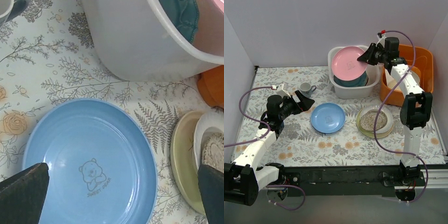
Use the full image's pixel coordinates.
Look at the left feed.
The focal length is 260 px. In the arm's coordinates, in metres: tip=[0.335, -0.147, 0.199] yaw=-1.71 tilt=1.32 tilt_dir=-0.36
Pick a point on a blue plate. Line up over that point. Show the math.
Blue plate: at (90, 176)
Spot straight below the gripper: (18, 199)
Error right in the picture ≈ 0.086 m
Error up in the picture ≈ 0.036 m
Picture right, in the arm's axes = (cos(yaw), sin(yaw)) = (cos(-1.71), sin(-1.71)) = (-0.139, -0.990)
Picture up, in the arm's axes = (-sin(yaw), cos(yaw)) = (0.990, -0.139)
Move = error right × picture right + error up × picture up = 0.086 × (-0.139, -0.990) + 0.036 × (0.990, -0.139) = (0.024, -0.090) m
Goal = tip + move = (0.335, -0.147) + (0.024, -0.090) = (0.359, -0.237) m
Distance to move = √(0.024² + (-0.090)²) = 0.093 m
Lined up before moving (within 0.02 m)? 0.093 ≥ 0.02, so no
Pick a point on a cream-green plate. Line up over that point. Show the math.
Cream-green plate: at (182, 163)
Spot straight below the gripper: (18, 199)
Error right in the picture ≈ 0.273 m
Error up in the picture ≈ 0.086 m
Picture right, in the arm's axes = (cos(yaw), sin(yaw)) = (cos(-1.71), sin(-1.71)) = (-0.139, -0.990)
Picture up, in the arm's axes = (-sin(yaw), cos(yaw)) = (0.990, -0.139)
Move = error right × picture right + error up × picture up = 0.273 × (-0.139, -0.990) + 0.086 × (0.990, -0.139) = (0.047, -0.282) m
Goal = tip + move = (0.335, -0.147) + (0.047, -0.282) = (0.382, -0.429) m
Distance to move = √(0.047² + (-0.282)²) = 0.286 m
Lined up before moving (within 0.02 m)? 0.286 ≥ 0.02, so no
